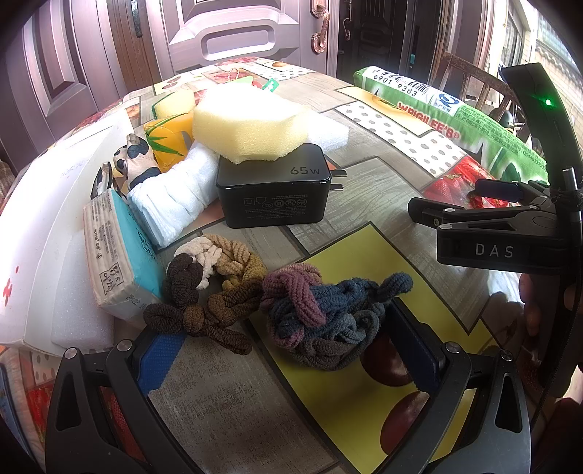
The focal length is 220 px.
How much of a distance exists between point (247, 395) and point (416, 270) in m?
0.121

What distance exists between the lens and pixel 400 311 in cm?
9.2

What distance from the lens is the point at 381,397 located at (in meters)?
0.082

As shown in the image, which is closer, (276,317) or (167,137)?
(276,317)

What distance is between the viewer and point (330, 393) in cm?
8.6

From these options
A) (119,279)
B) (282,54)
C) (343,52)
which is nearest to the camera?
(119,279)

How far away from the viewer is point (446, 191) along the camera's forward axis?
172 mm

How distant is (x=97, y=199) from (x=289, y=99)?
10.96 inches

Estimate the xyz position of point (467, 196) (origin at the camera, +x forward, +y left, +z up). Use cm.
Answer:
(17.0, -17.4, 4.1)

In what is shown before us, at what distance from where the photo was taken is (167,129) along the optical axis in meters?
0.142

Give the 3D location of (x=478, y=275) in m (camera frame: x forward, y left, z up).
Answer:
(0.121, -0.137, -0.028)

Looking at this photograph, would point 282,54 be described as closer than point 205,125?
No

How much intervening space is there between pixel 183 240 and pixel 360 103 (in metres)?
0.284

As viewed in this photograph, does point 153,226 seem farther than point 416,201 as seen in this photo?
No

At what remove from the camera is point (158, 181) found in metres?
0.112

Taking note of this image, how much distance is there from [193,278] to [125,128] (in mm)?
261

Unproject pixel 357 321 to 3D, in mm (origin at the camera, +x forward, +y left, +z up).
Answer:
(87, -28, -35)

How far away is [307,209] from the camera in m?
0.135

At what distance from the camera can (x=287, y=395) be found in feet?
0.280

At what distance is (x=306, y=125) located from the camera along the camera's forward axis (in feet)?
0.395

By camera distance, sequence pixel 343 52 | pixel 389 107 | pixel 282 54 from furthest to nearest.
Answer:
pixel 343 52
pixel 282 54
pixel 389 107

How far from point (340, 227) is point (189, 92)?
0.191 m
